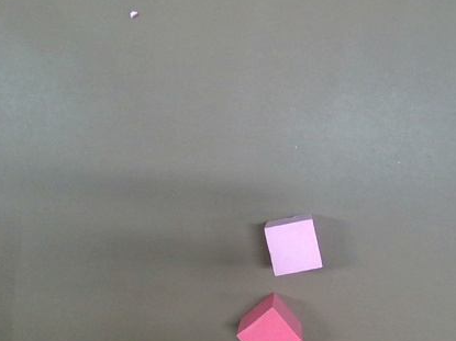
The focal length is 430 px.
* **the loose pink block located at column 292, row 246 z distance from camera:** 51 centimetres
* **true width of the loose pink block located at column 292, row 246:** 6 centimetres
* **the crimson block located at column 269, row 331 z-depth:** 52 centimetres
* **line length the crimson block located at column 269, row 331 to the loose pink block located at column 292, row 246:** 11 centimetres
